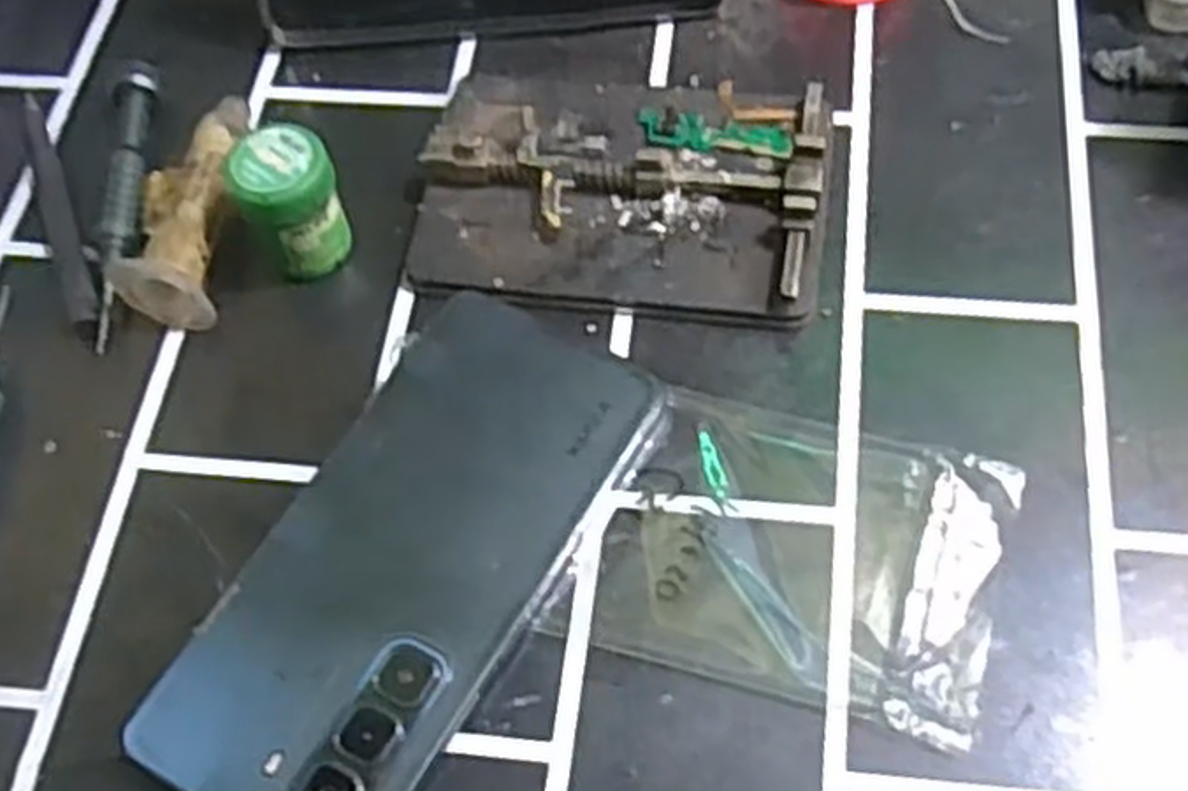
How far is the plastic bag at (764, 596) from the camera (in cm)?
32.9
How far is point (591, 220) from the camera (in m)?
0.37
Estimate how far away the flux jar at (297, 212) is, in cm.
37.1
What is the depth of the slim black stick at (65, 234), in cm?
39.4
